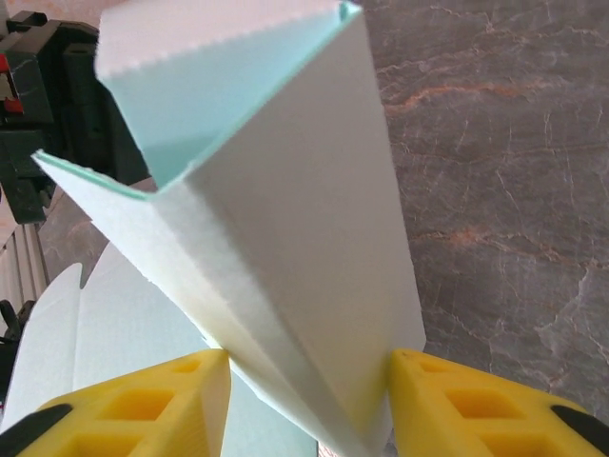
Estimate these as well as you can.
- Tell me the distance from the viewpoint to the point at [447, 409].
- I'd estimate 0.063 m.
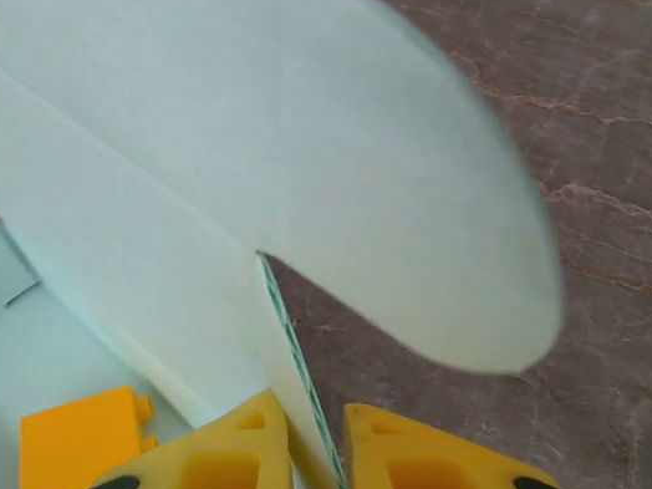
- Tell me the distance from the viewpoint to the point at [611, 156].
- I'd estimate 0.199 m.
